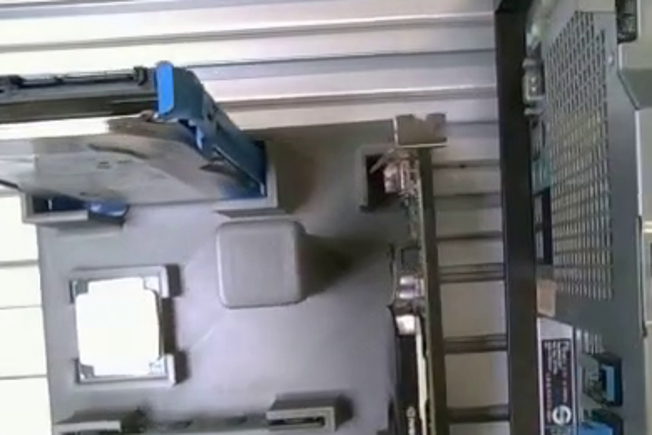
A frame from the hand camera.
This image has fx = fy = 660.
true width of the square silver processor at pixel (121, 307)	47 millimeters
